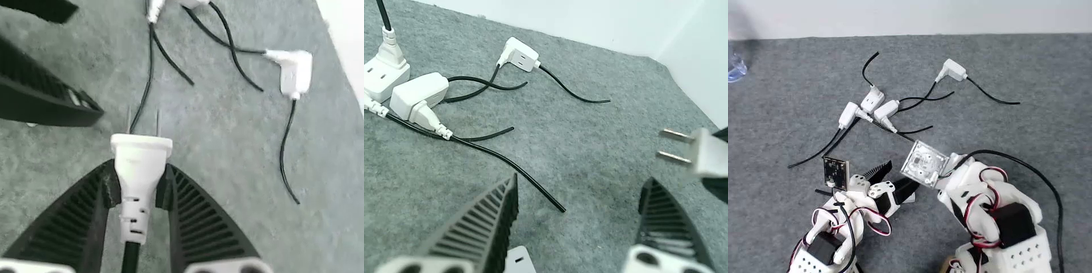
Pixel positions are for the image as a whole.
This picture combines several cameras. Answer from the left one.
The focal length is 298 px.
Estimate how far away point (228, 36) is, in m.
0.318
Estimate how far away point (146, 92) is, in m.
0.283
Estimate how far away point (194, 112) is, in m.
0.309
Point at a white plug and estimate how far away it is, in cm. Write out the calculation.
Location: (139, 158)
Endpoints: (131, 241), (142, 135)
Apparent size = sqrt((142 - 131)**2 + (241 - 135)**2) = 107 px
Physical size ~ 4.1 cm
Depth = focal length * physical size / apparent size = 298 * 4.1 / 107 = 11.4 cm
